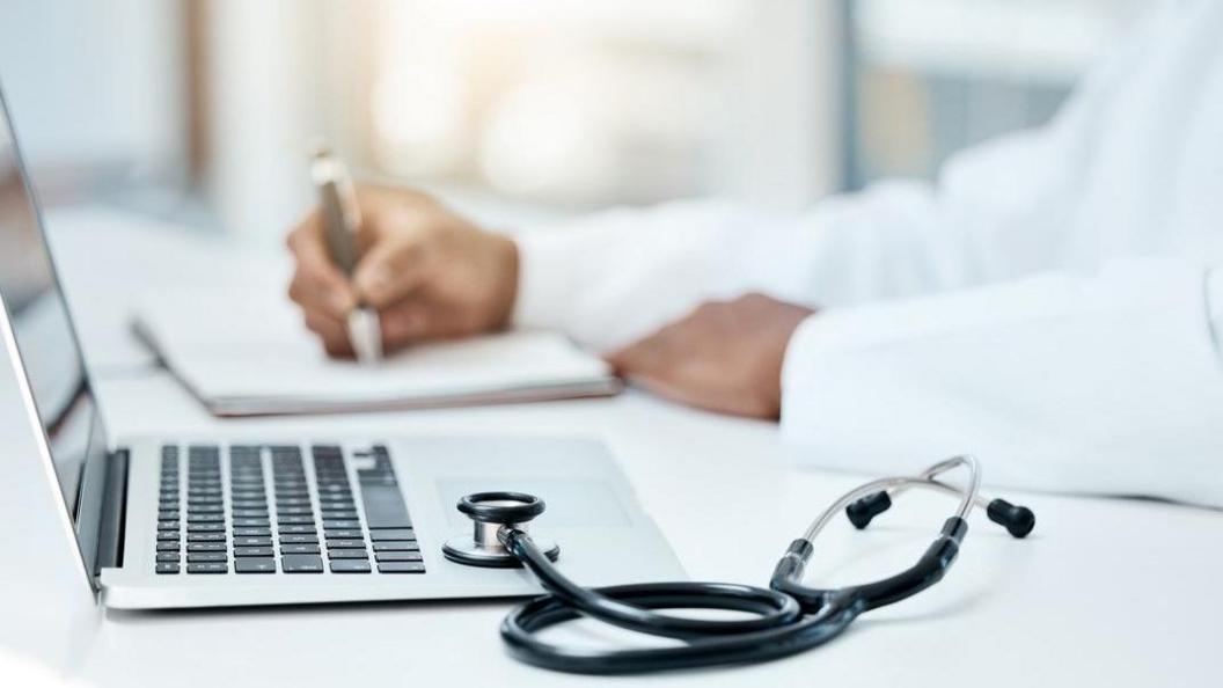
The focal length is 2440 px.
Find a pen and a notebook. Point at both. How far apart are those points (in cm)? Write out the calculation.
Pen: pixel (345, 244), depth ≈ 135.6 cm
Notebook: pixel (307, 381), depth ≈ 128.8 cm
Gap across the image ≈ 7.6 cm
Depth gap = 135.6 - 128.8 = 6.8 cm
Distance = √(gap across the image² + depth gap²) = √(7.6² + 6.8²) = 10.2 cm
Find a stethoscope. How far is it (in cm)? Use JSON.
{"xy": [712, 638], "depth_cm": 88.6}
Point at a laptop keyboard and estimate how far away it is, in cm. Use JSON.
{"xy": [283, 513], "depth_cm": 100.4}
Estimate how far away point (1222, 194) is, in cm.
131.6
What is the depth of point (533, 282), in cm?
144.6
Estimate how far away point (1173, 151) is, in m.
1.397
